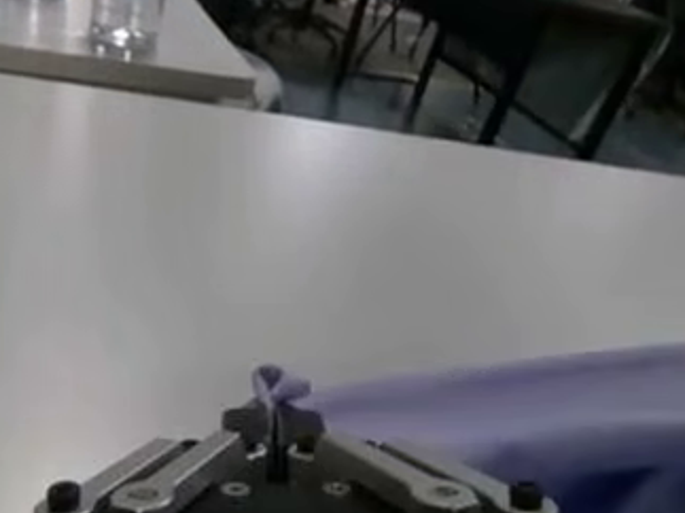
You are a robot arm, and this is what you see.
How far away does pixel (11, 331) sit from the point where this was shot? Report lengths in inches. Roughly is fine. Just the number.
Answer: 11
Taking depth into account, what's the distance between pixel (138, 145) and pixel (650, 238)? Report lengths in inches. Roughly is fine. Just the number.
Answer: 16
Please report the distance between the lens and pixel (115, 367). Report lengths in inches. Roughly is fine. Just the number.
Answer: 11
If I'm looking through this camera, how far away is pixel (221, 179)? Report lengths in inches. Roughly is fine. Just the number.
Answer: 19
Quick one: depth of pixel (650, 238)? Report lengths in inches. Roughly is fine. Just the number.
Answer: 24
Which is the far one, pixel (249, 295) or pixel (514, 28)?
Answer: pixel (514, 28)
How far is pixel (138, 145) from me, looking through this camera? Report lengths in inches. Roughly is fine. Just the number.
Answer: 19
